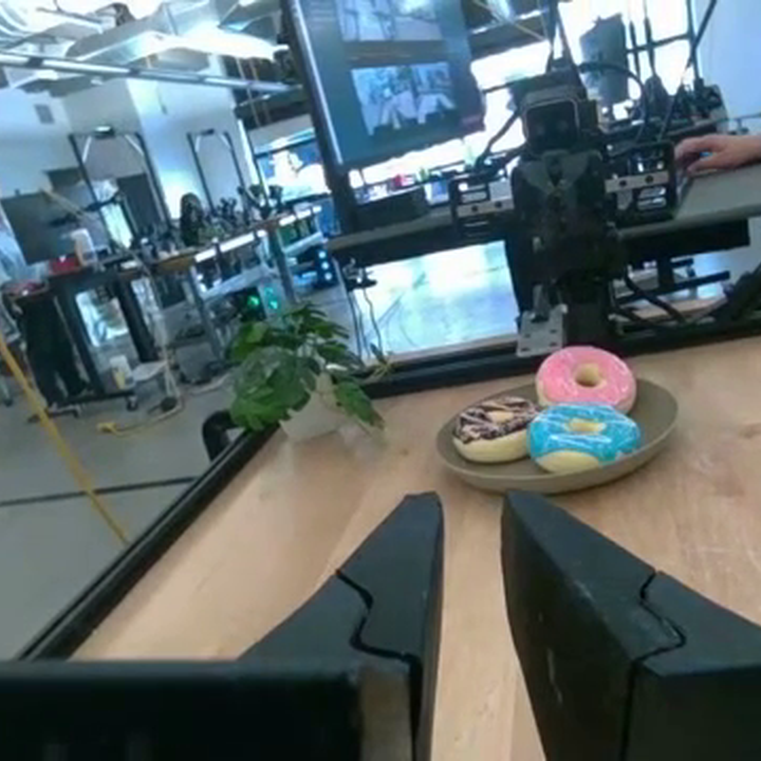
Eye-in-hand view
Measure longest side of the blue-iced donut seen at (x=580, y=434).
80 millimeters
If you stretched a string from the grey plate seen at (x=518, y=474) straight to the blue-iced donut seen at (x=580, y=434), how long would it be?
56 millimeters
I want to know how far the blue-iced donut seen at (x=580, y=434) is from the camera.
504 millimeters
